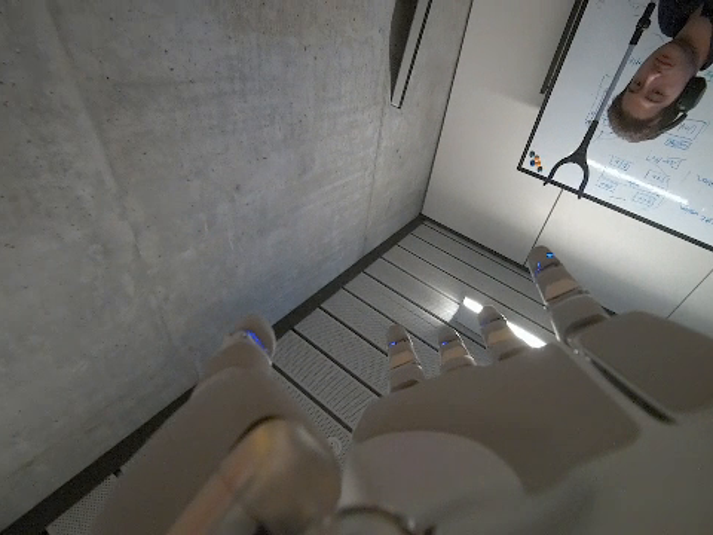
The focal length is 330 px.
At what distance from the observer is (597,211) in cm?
168.5

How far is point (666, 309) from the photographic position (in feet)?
5.25

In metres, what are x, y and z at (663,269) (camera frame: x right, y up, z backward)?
(1.601, -0.010, -1.555)

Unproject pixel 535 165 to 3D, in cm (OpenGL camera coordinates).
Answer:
(92.9, 48.2, -163.3)

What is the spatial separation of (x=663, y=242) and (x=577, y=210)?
427 millimetres

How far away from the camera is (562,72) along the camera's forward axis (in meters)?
1.43

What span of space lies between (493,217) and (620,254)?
738mm

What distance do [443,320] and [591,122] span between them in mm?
1109

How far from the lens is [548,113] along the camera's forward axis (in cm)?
151.8

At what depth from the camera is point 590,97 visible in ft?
4.53

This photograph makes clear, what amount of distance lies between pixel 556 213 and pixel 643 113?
0.94 meters

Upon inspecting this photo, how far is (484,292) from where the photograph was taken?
1.95 meters

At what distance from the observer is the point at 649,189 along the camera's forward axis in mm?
1319

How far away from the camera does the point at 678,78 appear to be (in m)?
0.87

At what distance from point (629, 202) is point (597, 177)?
171mm

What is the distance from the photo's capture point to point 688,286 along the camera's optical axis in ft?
4.92

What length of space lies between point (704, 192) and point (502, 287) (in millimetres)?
999

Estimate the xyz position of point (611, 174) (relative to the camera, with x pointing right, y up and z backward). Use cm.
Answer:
(116.5, 38.9, -140.5)
